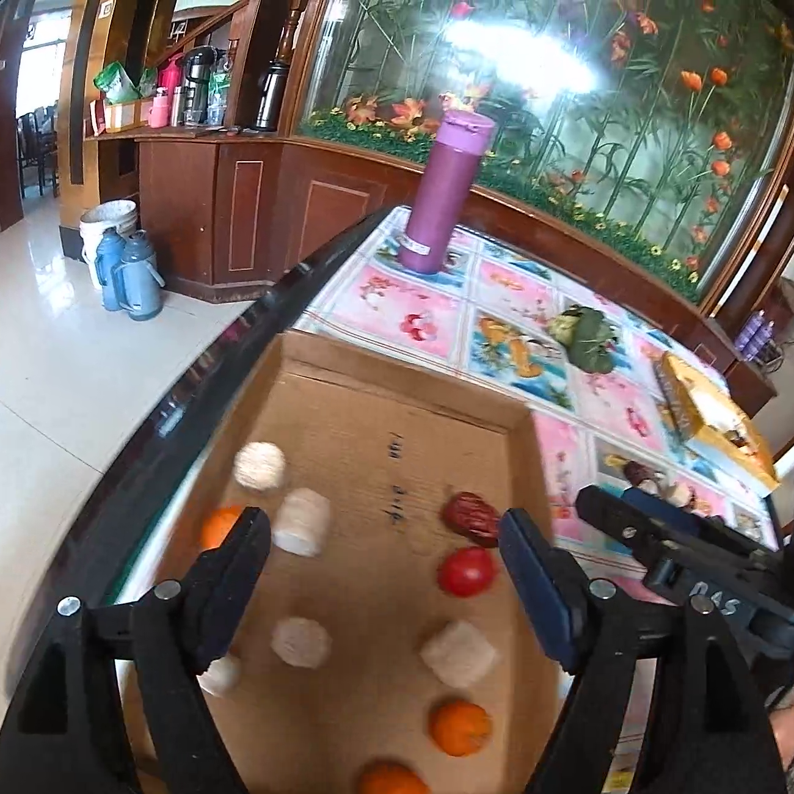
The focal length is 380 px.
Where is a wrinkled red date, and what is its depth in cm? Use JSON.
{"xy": [466, 513], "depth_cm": 22.3}
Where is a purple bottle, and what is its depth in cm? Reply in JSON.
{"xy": [463, 138], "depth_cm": 33.9}
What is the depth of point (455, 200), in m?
0.40
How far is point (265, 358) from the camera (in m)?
0.25
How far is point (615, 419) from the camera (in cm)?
38.0
